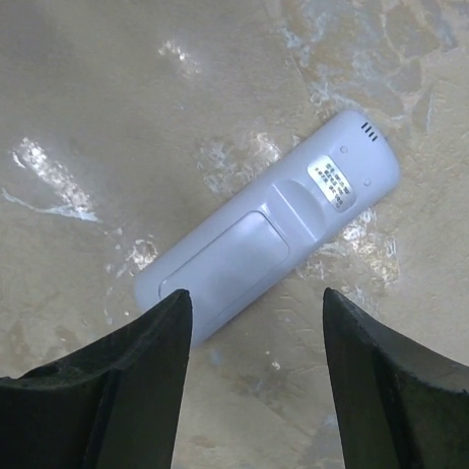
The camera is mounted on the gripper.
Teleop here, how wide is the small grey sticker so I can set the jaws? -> ~1.2 centimetres.
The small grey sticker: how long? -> ~2.6 centimetres.
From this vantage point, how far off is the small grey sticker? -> ~18.1 centimetres.
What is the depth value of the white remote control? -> ~18.2 centimetres.
